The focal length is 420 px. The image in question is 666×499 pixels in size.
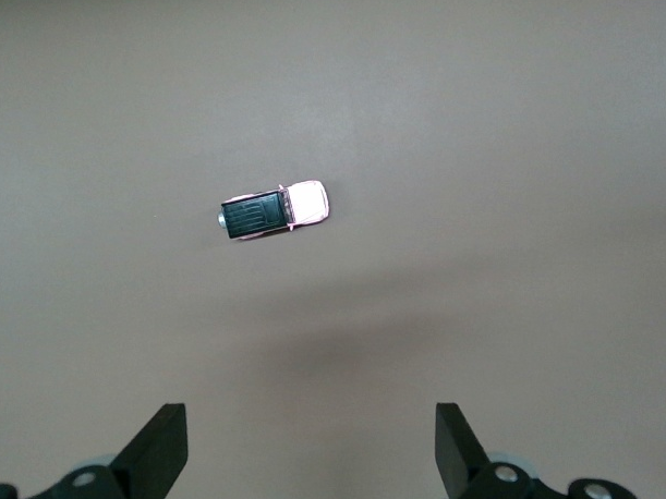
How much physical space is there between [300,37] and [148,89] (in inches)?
7.77

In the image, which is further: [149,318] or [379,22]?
[149,318]

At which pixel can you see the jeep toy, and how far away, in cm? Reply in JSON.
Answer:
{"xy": [274, 210], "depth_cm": 51.3}

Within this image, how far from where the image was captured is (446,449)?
13.4 centimetres

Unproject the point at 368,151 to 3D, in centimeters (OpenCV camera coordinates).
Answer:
(4.5, -12.2, 52.8)

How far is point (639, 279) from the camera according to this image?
1.780 ft

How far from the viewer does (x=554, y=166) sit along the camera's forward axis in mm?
525

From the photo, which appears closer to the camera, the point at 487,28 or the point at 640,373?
the point at 487,28

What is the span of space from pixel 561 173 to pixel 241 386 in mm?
502

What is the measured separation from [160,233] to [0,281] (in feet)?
0.740

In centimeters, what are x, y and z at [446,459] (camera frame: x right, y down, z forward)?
(3.7, 6.8, 13.4)

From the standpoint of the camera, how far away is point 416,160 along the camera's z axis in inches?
20.79

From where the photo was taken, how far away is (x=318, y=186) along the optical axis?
522 mm

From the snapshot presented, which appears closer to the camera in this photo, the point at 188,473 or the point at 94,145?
the point at 94,145

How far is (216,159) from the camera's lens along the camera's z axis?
0.533 meters

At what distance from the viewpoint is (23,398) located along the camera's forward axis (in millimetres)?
580

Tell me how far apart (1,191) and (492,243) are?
24.89 inches

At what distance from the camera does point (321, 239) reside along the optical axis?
1.787ft
